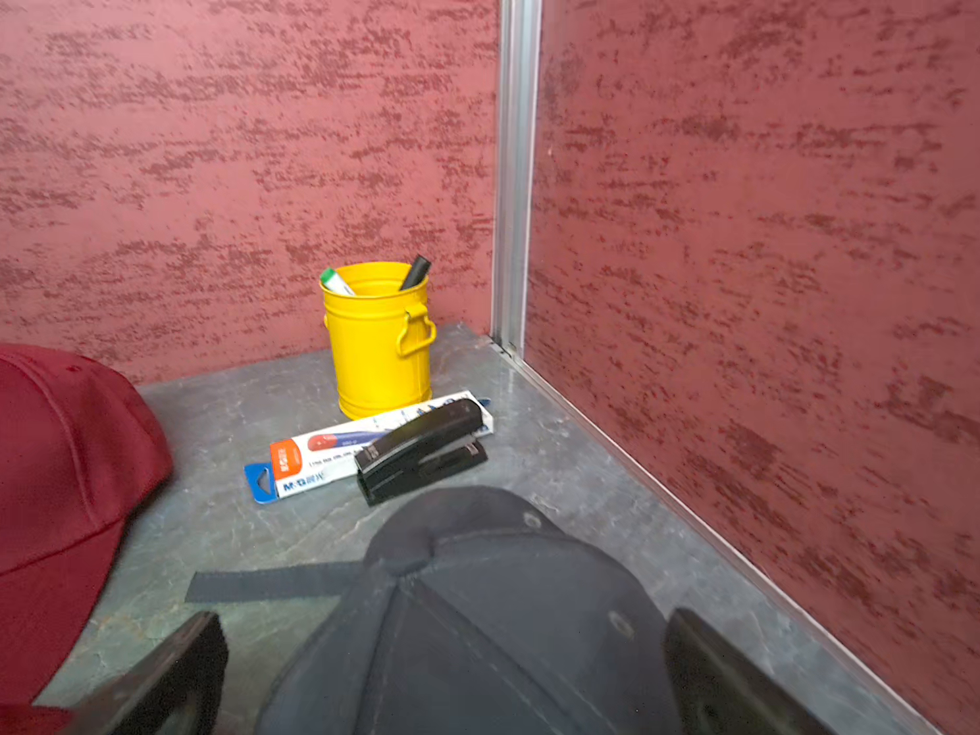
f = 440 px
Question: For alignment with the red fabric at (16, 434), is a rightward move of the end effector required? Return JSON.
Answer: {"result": false}

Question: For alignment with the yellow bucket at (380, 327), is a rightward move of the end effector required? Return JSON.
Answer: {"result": false}

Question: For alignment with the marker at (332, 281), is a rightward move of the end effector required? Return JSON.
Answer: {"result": false}

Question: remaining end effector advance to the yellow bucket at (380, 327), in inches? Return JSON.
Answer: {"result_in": 11.1}

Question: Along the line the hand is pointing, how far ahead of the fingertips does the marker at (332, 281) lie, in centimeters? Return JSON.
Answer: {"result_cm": 31.6}

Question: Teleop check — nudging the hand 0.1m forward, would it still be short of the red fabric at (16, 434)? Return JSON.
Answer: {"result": true}

